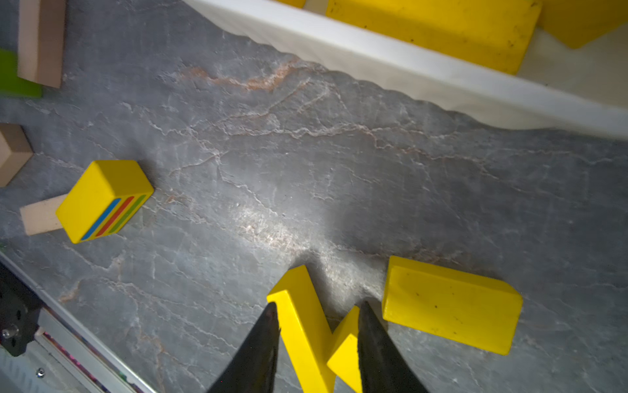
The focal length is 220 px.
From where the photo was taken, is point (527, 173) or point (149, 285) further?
point (149, 285)

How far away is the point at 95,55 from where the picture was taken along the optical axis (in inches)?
6.77

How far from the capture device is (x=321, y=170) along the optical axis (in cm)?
13.6

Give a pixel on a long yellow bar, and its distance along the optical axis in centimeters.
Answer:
(306,326), 12.0 centimeters

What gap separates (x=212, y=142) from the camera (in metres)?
0.153

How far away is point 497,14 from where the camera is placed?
9.2 cm

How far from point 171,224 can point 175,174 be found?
0.037 meters

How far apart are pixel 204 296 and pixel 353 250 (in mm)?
121

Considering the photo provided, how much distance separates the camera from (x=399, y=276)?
4.56 inches

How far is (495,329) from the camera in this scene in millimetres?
107

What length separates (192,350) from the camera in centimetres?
17.7

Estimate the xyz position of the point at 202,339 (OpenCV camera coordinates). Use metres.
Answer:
(-0.089, 0.109, 0.173)

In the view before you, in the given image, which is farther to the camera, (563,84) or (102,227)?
(102,227)

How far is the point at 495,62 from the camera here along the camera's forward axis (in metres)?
0.096

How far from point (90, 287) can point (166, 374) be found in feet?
0.334

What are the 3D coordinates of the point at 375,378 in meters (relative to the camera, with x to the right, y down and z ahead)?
(0.020, 0.059, 0.074)

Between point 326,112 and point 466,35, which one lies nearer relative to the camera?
point 466,35

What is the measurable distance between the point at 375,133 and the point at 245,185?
89 millimetres
